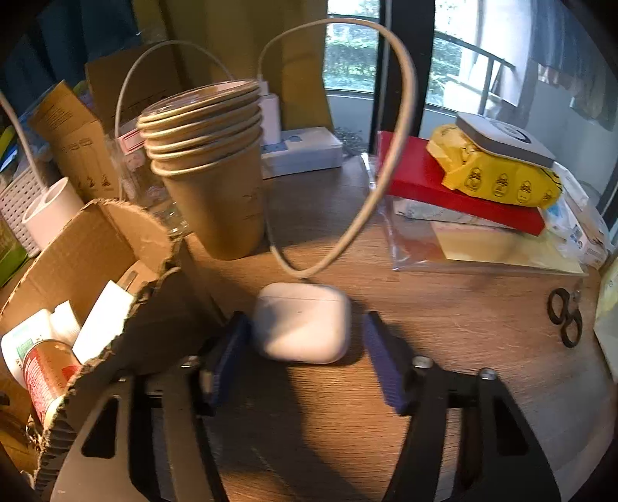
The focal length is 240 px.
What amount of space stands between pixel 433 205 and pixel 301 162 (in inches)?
5.53

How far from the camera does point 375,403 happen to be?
102 millimetres

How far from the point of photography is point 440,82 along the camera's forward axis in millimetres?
1448

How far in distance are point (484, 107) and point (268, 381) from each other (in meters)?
2.200

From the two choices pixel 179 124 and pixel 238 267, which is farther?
pixel 238 267

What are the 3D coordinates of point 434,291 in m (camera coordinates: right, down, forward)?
(0.088, 0.027, 0.144)

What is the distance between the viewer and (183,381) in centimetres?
6.4

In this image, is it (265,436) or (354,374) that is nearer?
(265,436)

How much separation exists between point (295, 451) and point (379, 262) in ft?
0.432

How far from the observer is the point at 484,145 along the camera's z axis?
123 millimetres

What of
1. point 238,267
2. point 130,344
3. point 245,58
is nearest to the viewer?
point 130,344

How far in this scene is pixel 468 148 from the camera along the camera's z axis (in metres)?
0.141

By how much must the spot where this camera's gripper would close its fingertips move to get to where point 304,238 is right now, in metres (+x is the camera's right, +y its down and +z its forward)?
(-0.002, -0.047, 0.052)

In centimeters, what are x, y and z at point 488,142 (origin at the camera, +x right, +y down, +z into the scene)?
(13.1, -7.9, 12.0)

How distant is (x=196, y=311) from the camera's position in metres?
0.095

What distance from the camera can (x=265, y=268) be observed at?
6.44 inches

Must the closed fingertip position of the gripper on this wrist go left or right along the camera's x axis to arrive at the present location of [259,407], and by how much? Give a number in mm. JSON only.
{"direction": "left", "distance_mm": 25}

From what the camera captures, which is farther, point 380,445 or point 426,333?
point 426,333

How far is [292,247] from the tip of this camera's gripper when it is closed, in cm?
6.2

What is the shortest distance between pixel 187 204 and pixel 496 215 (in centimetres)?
23.4

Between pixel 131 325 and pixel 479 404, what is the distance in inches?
4.63

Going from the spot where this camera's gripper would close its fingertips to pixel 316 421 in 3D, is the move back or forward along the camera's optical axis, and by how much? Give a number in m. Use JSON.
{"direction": "back", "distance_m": 0.032}

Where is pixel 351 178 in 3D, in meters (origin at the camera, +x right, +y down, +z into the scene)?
(0.047, -0.076, 0.234)

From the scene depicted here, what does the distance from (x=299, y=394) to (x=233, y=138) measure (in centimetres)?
13.3

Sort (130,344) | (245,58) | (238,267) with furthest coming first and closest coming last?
(245,58) → (238,267) → (130,344)

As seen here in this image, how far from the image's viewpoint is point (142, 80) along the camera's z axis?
0.144 meters

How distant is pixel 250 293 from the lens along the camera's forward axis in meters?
0.150
